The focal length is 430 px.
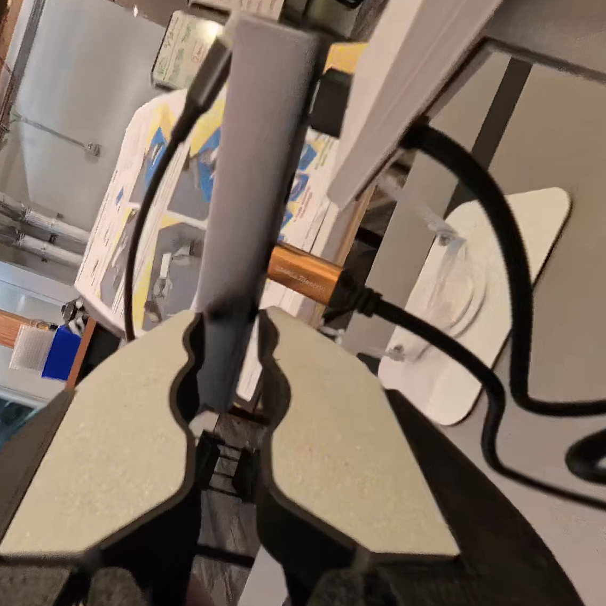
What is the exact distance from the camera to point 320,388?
0.309 ft

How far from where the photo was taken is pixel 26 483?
0.063 metres

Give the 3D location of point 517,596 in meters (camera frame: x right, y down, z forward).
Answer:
(0.028, 0.040, 0.059)

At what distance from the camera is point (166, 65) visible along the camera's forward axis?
1465mm

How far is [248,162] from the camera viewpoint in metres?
0.108

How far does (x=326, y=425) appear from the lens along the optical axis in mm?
84

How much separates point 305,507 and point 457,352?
0.080 meters

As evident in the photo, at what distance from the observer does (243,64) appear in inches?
3.88

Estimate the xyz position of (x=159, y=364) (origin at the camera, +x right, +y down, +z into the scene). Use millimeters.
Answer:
(-34, 15, 95)

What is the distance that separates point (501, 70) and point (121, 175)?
0.498 metres

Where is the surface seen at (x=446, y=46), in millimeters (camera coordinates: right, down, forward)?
(21, -39, 76)

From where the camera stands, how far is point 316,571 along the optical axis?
0.066 m

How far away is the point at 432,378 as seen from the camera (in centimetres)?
46.0

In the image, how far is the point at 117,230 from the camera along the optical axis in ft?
1.820
